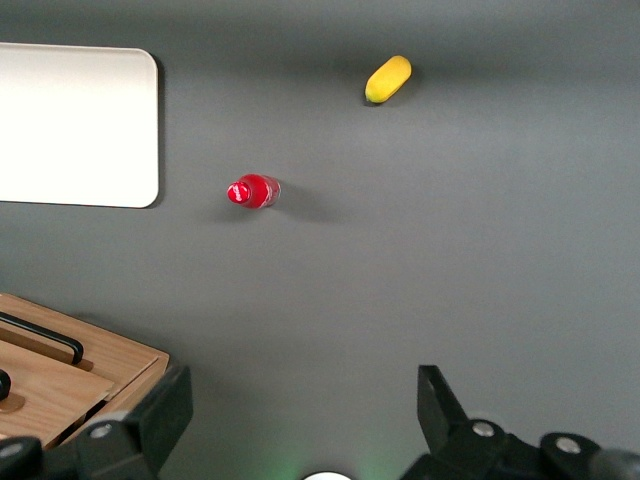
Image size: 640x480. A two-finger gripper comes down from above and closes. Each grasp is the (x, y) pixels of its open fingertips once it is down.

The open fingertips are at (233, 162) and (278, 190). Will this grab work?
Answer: No

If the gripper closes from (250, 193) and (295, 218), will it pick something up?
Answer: No

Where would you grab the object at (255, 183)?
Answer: [[245, 171], [245, 212]]

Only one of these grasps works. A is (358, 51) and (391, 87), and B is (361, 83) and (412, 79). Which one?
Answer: B

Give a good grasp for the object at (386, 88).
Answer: [[374, 67], [399, 96]]

